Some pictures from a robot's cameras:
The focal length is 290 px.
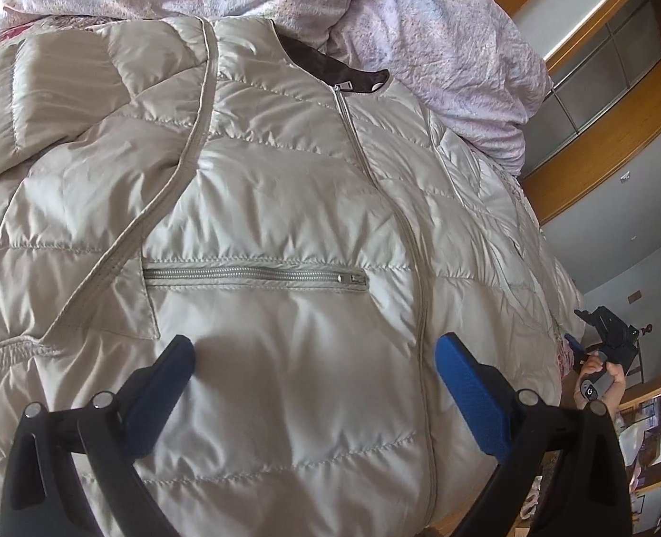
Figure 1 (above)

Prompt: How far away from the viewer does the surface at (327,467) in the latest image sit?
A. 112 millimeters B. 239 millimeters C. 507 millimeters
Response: A. 112 millimeters

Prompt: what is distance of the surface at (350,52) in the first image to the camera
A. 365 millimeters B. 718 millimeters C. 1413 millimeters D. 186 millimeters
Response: A. 365 millimeters

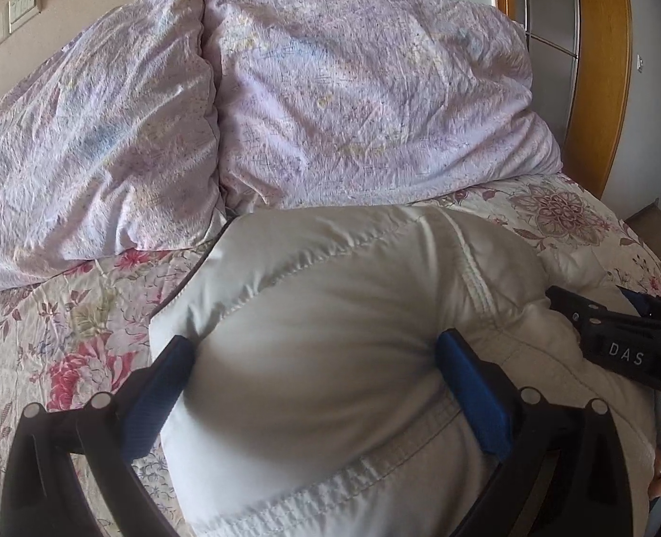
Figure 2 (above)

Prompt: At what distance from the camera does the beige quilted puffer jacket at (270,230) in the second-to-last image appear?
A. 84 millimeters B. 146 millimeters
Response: B. 146 millimeters

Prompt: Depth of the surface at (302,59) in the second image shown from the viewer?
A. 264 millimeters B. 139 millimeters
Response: A. 264 millimeters

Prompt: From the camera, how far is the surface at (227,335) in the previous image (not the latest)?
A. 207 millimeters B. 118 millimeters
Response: B. 118 millimeters

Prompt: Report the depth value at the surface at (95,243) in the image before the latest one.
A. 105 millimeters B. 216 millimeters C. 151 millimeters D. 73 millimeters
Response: A. 105 millimeters

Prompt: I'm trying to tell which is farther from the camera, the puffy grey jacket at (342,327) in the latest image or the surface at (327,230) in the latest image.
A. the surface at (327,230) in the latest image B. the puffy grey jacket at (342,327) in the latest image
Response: A. the surface at (327,230) in the latest image

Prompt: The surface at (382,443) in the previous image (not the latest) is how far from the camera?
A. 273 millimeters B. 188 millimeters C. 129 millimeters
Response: C. 129 millimeters

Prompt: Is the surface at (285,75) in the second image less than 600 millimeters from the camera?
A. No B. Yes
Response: B. Yes

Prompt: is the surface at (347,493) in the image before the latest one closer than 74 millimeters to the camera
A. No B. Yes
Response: A. No

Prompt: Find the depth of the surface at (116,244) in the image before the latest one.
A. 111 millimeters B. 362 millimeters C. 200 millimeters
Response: A. 111 millimeters

